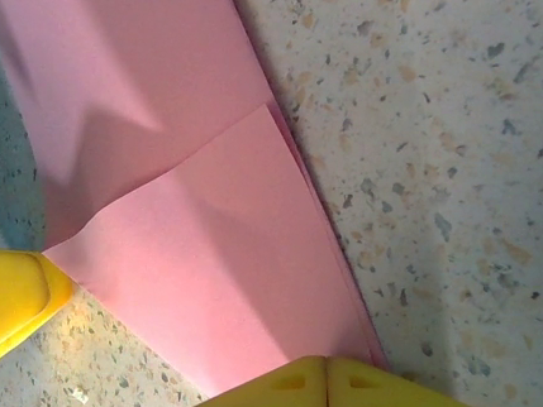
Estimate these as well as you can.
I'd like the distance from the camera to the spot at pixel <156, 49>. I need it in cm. 12.6cm
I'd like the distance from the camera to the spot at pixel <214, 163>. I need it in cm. 11.1cm
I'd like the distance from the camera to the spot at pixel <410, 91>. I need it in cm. 7.9cm
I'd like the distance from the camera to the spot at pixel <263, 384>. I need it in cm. 8.0cm
